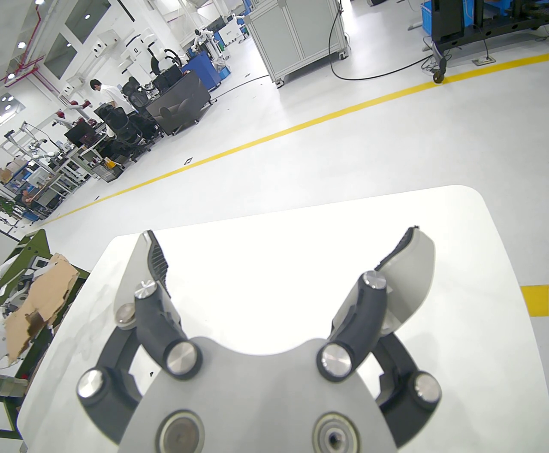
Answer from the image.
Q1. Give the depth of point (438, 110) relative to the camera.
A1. Around 1.20 meters

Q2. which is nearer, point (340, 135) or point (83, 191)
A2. Point (340, 135)

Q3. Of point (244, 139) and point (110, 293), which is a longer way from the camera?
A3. Point (244, 139)

